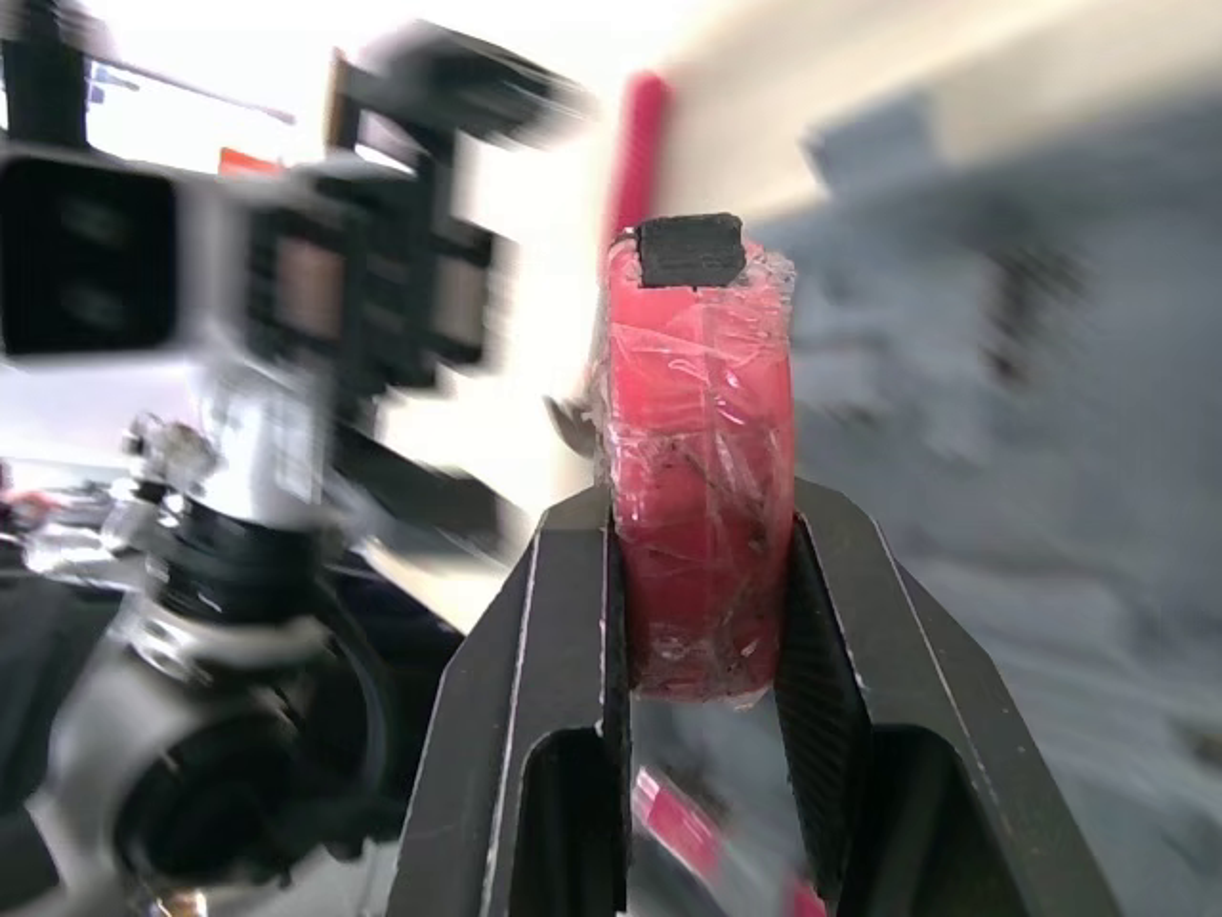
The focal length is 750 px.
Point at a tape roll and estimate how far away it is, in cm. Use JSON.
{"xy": [692, 459], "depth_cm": 7.1}
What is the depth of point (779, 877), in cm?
20.0
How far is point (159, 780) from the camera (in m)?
0.257
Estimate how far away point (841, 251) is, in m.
0.226
